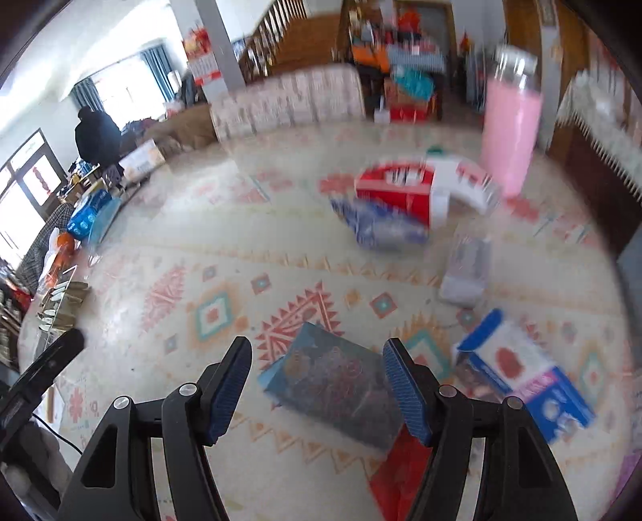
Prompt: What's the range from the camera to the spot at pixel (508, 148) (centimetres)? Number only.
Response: 18.2

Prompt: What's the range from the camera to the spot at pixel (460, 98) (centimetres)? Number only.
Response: 254.9

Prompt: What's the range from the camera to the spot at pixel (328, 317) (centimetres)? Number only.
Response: 19.6

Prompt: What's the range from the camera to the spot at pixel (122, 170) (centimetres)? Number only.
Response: 56.9

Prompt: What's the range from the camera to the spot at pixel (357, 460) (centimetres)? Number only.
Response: 12.6

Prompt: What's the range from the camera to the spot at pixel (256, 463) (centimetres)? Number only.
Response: 13.5

